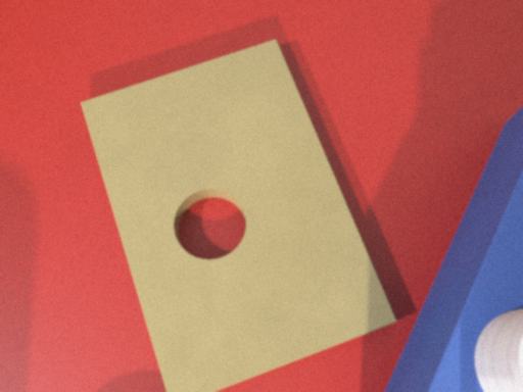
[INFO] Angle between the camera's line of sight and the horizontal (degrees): 73
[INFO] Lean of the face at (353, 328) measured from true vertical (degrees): 90
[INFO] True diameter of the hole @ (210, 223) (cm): 4
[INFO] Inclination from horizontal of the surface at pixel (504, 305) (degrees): 1
